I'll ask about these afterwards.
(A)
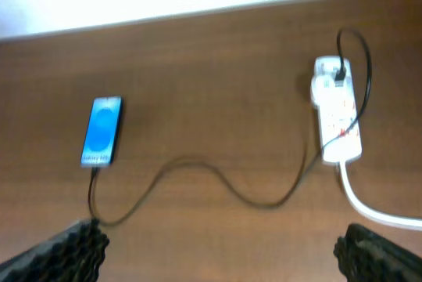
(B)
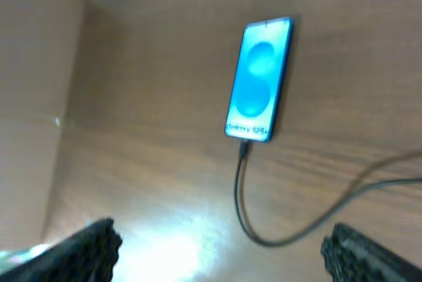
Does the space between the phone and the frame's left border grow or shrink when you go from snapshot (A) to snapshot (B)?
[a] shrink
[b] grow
[b] grow
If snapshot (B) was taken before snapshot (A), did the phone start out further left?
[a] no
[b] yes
[a] no
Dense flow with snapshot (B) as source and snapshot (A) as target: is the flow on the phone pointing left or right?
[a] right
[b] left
[b] left
